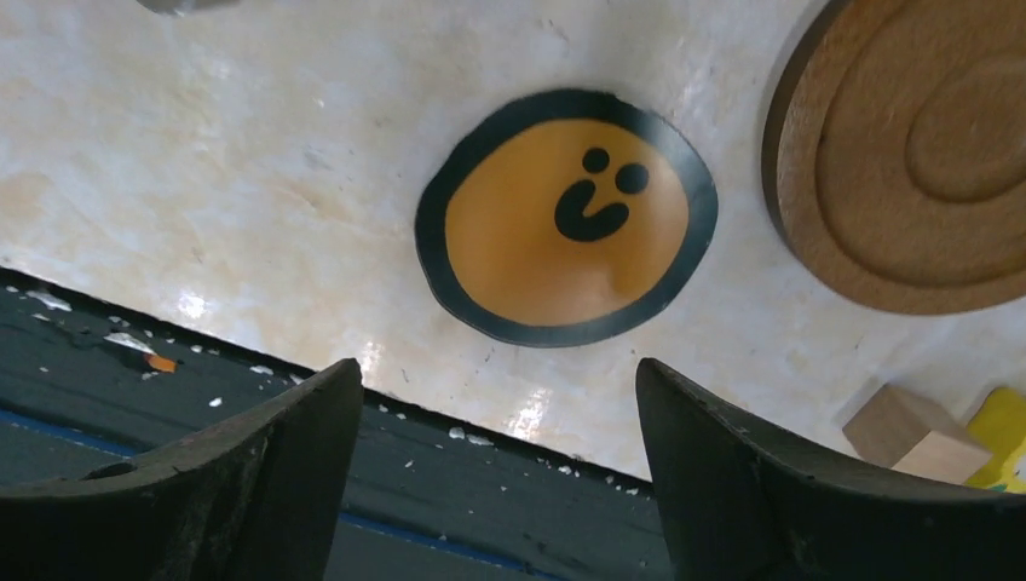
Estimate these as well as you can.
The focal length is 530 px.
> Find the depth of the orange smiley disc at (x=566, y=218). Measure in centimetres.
About 16.1 cm.
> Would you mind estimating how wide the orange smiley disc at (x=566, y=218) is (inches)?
About 3.3 in.
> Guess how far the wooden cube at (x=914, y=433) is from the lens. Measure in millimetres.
About 171 mm.
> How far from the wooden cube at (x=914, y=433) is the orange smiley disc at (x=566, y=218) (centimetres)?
About 13.5 cm.
